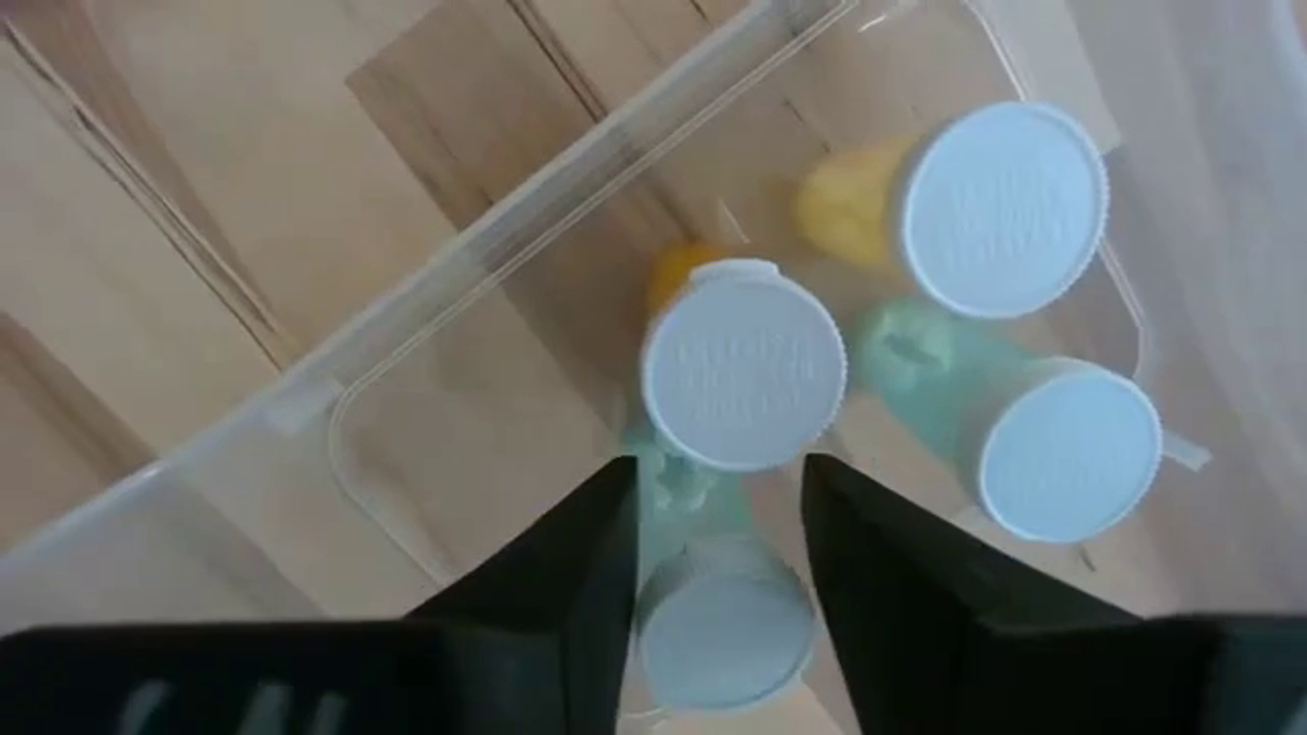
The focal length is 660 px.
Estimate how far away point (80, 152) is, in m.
0.131
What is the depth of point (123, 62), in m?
0.127
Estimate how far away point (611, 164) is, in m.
0.140
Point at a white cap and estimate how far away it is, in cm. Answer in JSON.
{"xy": [1005, 184], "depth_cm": 8.0}
